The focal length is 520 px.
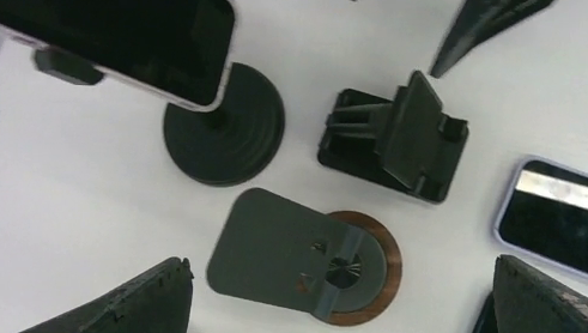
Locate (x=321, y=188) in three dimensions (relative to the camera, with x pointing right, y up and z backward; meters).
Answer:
(0.024, -0.019, -0.441)

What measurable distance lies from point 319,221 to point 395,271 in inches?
3.90

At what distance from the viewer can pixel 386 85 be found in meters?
0.444

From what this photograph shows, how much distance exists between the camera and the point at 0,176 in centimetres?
53.6

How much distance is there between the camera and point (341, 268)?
1.200 feet

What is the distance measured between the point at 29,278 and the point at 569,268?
0.475m

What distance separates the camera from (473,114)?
0.417m

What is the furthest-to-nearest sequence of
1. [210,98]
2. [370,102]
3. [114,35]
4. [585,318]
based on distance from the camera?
[370,102] → [210,98] → [114,35] → [585,318]

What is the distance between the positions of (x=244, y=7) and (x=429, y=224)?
26.3cm

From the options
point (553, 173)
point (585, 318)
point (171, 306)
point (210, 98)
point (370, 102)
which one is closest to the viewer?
point (585, 318)

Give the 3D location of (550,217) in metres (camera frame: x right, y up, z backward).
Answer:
(0.197, -0.039, -0.377)

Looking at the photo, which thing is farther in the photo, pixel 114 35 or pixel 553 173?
pixel 553 173

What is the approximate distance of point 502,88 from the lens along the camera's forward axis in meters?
0.415

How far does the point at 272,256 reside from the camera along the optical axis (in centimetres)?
32.6

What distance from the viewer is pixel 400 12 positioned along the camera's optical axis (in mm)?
454

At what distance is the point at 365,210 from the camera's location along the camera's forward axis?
0.426 m

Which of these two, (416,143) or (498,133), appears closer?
(416,143)

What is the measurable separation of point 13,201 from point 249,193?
1.073 feet

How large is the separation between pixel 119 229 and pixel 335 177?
20.6cm

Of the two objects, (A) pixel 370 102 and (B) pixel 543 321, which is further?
(A) pixel 370 102

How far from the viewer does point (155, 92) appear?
0.308m

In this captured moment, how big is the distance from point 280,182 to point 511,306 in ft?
1.108

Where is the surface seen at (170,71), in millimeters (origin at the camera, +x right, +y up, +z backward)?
(-70, 54, -310)
